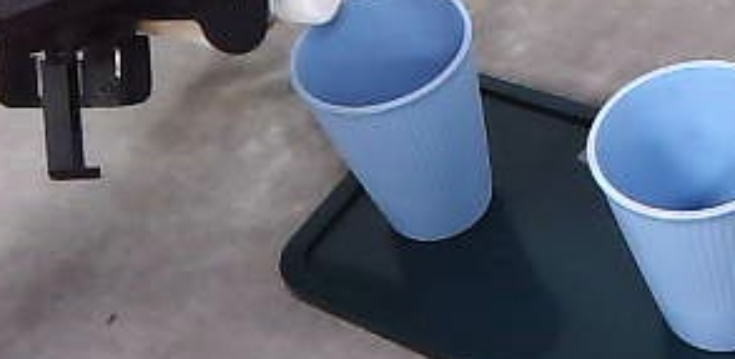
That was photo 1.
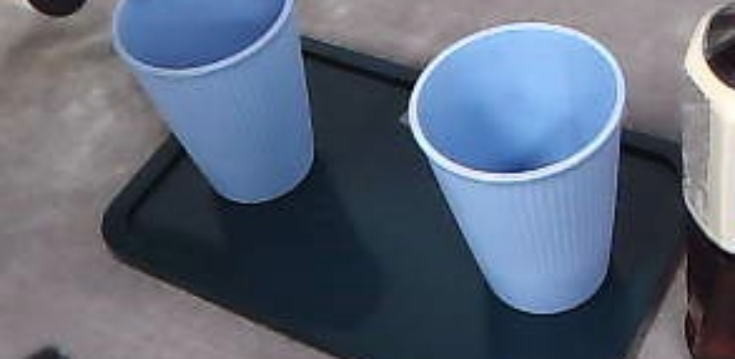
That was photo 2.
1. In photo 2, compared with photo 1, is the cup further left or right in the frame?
left
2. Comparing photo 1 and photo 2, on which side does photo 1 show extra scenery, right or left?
left
